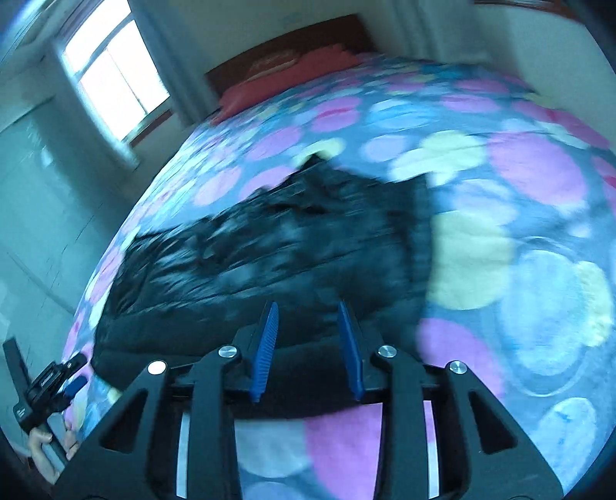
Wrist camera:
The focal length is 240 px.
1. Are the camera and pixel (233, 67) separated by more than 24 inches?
yes
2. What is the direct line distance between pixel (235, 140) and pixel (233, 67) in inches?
45.9 inches
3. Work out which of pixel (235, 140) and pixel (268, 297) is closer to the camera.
pixel (268, 297)
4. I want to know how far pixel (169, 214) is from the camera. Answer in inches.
20.1 inches
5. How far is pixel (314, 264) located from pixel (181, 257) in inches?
6.0 inches
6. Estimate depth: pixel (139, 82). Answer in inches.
51.3 inches
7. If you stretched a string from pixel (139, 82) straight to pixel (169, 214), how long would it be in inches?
78.8 inches
